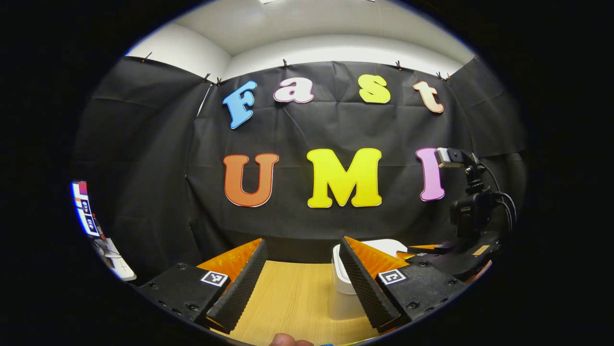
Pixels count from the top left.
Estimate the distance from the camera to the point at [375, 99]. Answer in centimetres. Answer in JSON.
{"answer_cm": 56.8}
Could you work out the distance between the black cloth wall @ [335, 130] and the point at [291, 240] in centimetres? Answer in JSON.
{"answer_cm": 52.4}
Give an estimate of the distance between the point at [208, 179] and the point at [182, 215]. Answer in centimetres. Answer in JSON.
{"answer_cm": 24.7}
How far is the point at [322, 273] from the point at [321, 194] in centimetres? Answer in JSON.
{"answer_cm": 36.5}
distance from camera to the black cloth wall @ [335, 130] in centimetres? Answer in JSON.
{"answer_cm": 56.9}
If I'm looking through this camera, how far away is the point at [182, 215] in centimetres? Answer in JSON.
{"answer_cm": 50.8}
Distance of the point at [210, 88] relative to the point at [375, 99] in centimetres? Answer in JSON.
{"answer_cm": 95.2}
